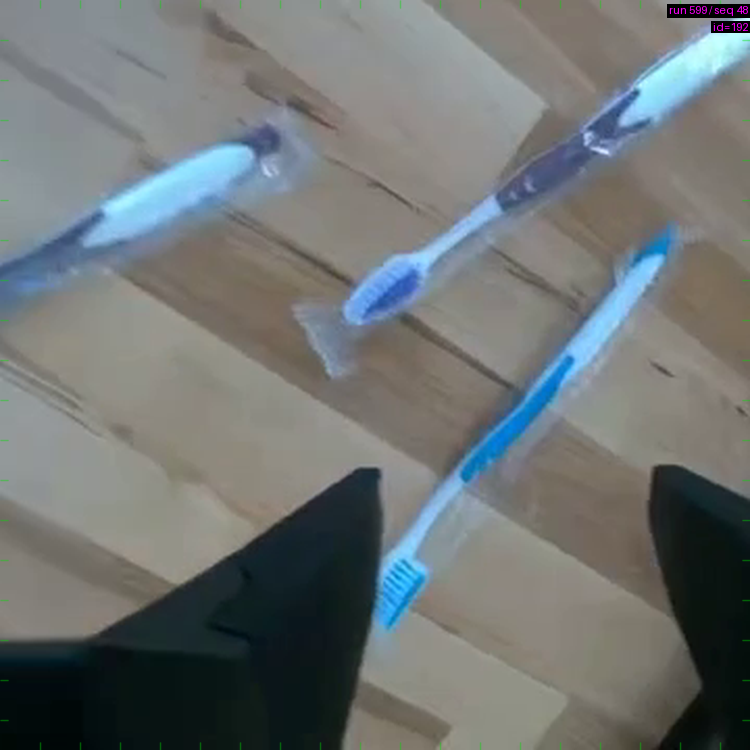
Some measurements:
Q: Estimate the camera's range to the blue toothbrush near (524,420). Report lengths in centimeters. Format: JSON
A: {"estimate_cm": 25}
